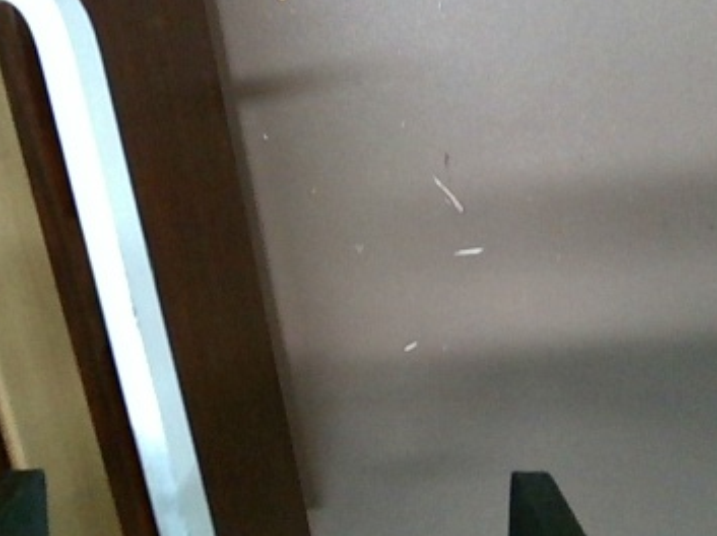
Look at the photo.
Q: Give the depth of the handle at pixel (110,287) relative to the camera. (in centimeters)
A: The depth is 16.9 cm.
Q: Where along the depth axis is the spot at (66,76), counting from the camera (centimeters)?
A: Estimated at 15.7 cm.
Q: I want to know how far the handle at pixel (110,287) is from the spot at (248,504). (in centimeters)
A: Just about 14.6 cm.
